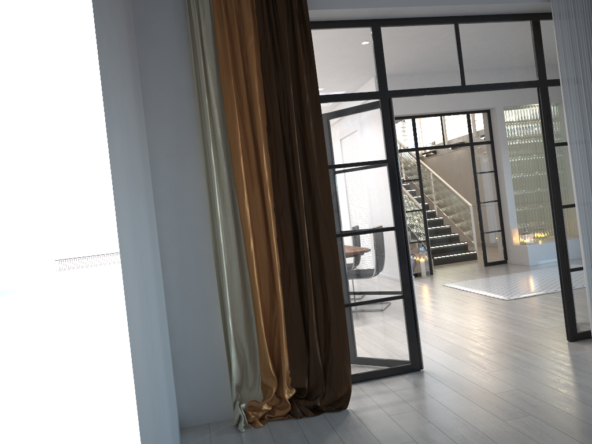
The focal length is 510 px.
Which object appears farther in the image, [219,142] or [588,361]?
[588,361]

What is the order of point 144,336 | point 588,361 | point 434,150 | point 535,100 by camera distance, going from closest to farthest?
point 144,336 < point 588,361 < point 535,100 < point 434,150

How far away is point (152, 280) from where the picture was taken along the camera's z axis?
251 centimetres

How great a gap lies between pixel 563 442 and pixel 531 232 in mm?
7010

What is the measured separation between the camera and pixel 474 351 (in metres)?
4.21

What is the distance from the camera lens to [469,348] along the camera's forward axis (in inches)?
170

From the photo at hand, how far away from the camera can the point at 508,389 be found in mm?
3334

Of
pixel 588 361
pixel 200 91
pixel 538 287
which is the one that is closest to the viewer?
pixel 200 91

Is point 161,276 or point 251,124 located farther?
point 251,124

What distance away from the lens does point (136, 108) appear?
9.07 feet

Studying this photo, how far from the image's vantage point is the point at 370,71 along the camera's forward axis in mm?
3901

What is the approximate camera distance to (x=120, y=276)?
16018mm

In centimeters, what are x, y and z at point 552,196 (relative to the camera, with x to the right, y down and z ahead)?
(210, -10, 419)

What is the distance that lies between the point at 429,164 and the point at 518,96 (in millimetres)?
5552

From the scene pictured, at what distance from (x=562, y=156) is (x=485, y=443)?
2569mm

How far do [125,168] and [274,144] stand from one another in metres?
1.61

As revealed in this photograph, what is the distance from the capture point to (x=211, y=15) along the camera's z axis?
3424 mm

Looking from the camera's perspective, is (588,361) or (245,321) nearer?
(245,321)

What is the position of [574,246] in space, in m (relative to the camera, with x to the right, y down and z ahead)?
(2.29, 0.31, 4.22)

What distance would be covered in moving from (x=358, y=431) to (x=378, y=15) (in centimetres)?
289

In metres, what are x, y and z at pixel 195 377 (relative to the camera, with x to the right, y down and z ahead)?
(-0.66, 1.10, 3.35)

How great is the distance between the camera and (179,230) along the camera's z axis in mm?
3362

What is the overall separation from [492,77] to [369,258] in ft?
5.81
